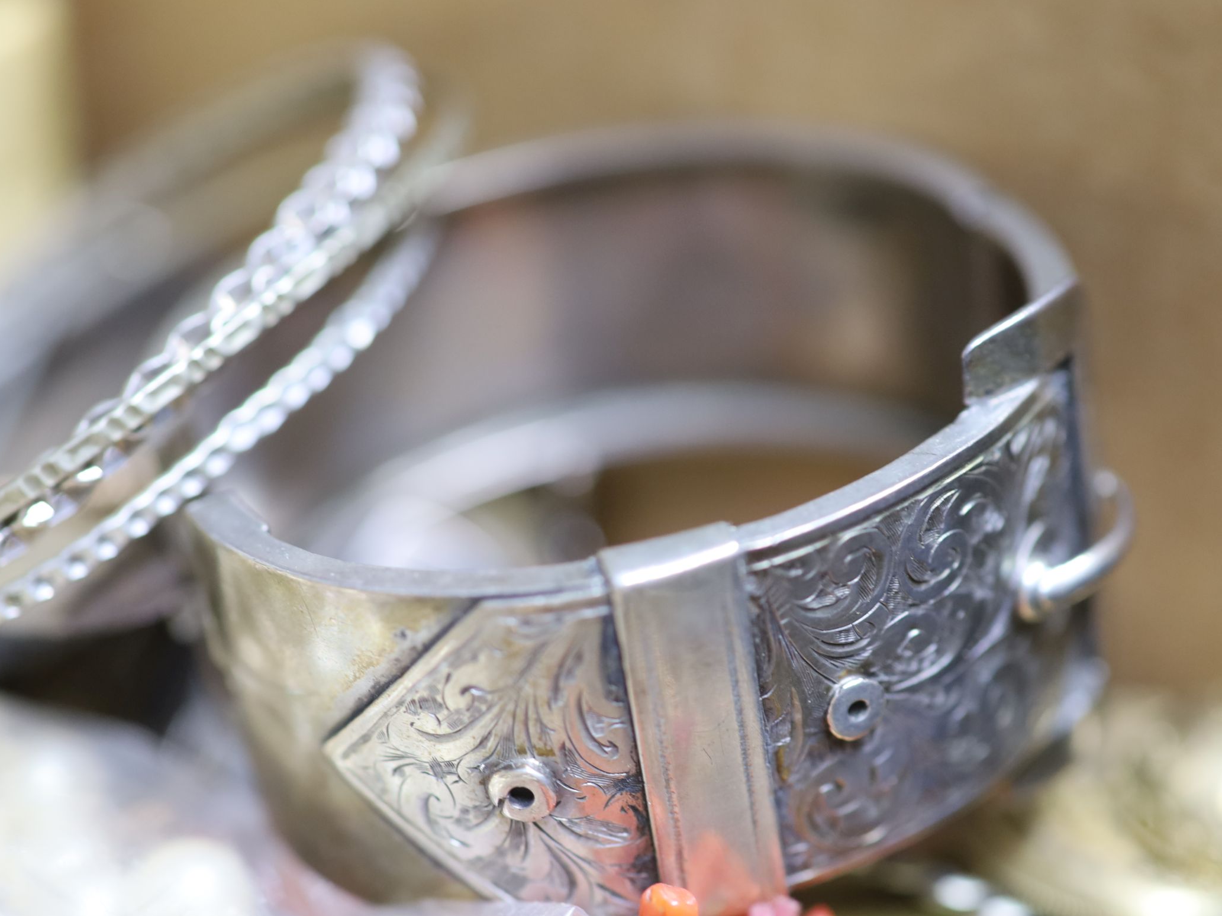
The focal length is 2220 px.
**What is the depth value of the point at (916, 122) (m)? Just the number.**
0.192

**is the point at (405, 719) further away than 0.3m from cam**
No

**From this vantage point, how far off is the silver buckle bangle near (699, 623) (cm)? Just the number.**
13.5

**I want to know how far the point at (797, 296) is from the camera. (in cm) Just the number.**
19.9

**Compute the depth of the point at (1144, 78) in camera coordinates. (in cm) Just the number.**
17.4

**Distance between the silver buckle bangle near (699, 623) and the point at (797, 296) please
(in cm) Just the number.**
7.0

